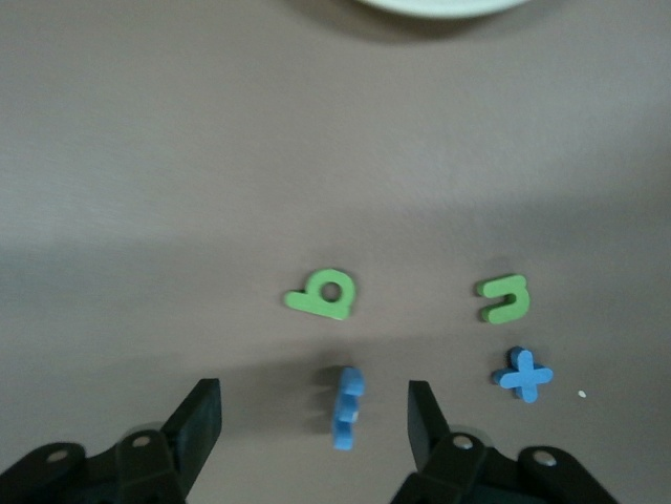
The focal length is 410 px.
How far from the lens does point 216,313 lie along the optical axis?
0.203 m

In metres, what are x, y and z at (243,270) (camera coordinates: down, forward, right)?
(0.007, 0.203, -0.047)

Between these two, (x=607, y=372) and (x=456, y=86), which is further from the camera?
(x=607, y=372)

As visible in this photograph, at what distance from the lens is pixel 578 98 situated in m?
0.212

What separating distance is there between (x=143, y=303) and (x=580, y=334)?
233 mm

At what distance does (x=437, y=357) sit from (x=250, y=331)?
100mm

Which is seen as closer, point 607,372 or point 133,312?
point 133,312

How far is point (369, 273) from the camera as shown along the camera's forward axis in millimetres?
209

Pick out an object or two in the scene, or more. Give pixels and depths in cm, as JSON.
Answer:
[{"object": "green u-shaped letter", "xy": [521, 298], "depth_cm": 21.1}, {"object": "blue letter", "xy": [346, 407], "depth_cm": 19.4}]

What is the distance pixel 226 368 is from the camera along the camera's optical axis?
0.206 meters

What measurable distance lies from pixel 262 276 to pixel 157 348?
63mm

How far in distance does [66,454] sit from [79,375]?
0.374 ft

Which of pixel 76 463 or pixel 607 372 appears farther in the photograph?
pixel 607 372

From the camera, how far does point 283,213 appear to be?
202 millimetres

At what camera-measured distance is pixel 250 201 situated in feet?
0.655

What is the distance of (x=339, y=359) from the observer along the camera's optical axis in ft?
0.696

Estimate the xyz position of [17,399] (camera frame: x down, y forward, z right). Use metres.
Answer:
(0.070, 0.198, -0.157)

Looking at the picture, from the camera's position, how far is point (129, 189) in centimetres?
19.3
